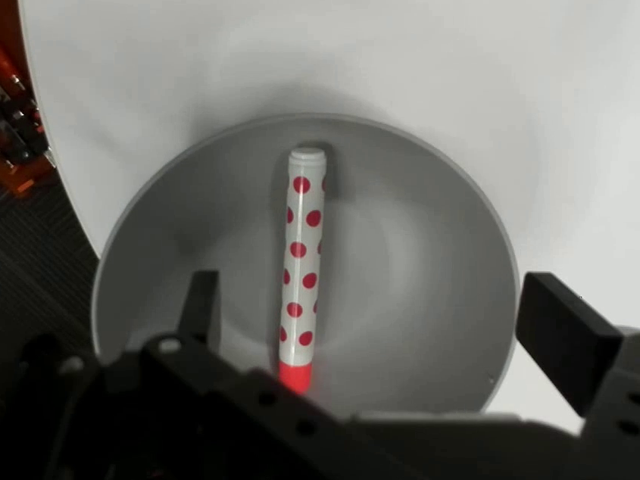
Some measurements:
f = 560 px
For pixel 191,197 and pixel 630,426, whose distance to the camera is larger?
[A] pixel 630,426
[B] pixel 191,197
B

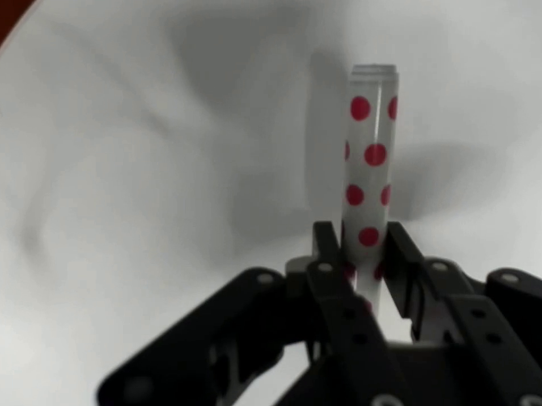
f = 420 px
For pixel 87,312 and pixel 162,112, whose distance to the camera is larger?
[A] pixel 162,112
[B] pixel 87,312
B

